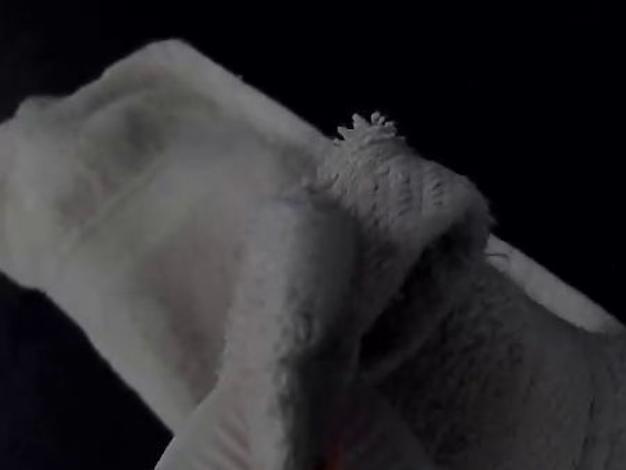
Need to know how much deeper the point at column 77, row 88 is than the point at column 88, row 205. In meters, please. Number only.
0.085
Report the depth value at the point at column 578, row 302. In meters, please. Number only.
0.199
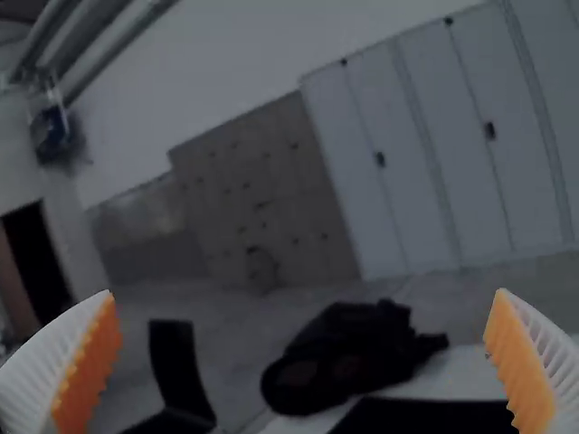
Need to know how much deeper the point at column 91, row 33 is than the point at column 472, row 193. In meters, please. Number only.
1.957
Report the depth value at the point at column 462, row 370. In meters, please. Number only.
1.134
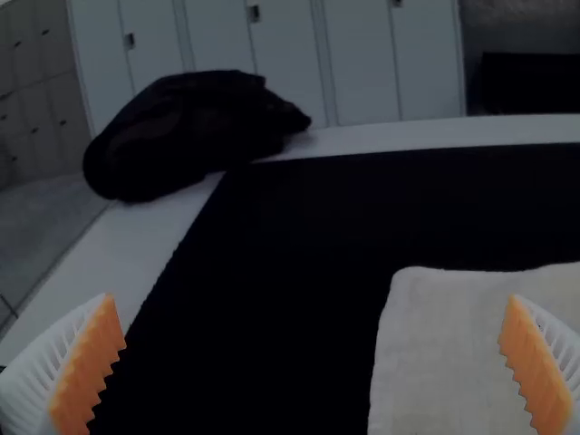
Report the depth value at the point at column 264, row 65. In meters, please. Number only.
3.407
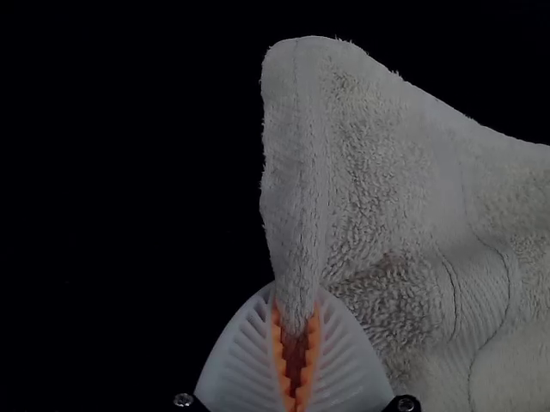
Report the depth value at the point at column 466, row 373. In meters, please. Number only.
0.149
